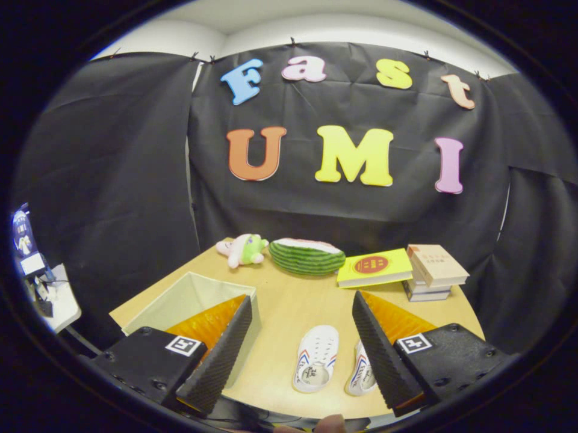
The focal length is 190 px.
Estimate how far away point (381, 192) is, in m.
0.808
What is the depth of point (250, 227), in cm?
102.4
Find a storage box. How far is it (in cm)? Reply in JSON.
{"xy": [197, 292], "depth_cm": 41.3}
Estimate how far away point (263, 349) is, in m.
0.361
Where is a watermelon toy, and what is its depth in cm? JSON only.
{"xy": [306, 257], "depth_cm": 67.2}
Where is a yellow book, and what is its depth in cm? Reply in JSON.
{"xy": [376, 268], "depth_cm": 63.4}
